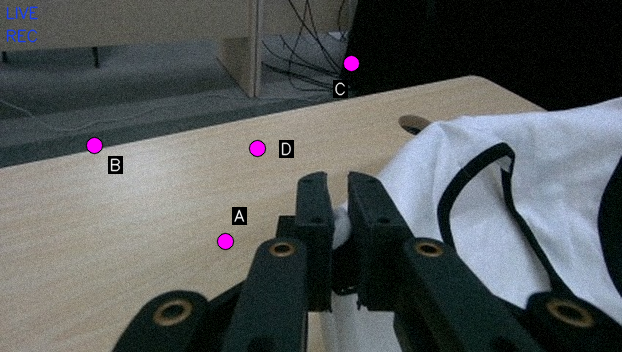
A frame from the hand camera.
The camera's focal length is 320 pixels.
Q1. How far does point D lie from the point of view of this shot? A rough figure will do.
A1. 33 cm.

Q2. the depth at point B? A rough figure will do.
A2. 126 cm.

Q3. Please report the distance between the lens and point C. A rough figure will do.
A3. 158 cm.

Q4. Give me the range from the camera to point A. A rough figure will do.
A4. 24 cm.

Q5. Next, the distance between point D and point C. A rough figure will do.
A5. 138 cm.

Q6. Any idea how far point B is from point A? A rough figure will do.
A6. 131 cm.

